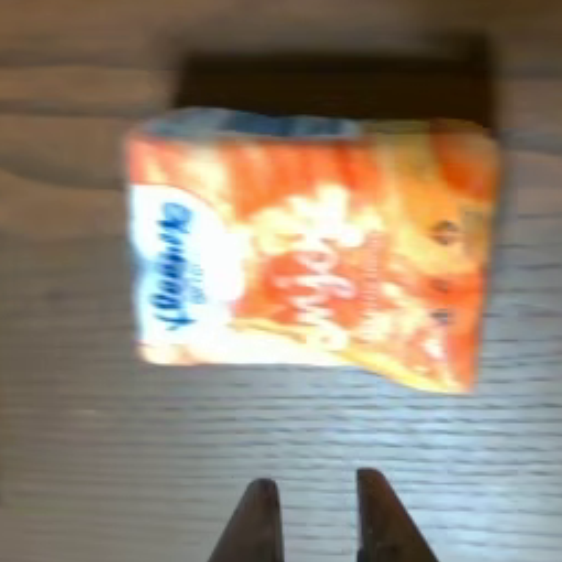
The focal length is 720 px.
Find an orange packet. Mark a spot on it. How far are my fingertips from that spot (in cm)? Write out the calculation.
Where the fingertips would meet: at (298, 537), depth ≈ 9.5 cm
Orange packet: at (314, 219), depth ≈ 13.2 cm
Forward = object depth − fingertip depth = 13.2 − 9.5 = 3.7 cm
Right of the fingertips ≈ 0.3 cm
Down from the fingertips ≈ -4.5 cm
Distance = √(forward² + right² + down²) = √(3.7² + 0.3² + (-4.5)²) = 5.8 cm
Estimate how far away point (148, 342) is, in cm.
14.9
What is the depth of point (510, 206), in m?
0.16
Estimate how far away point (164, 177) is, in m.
0.14
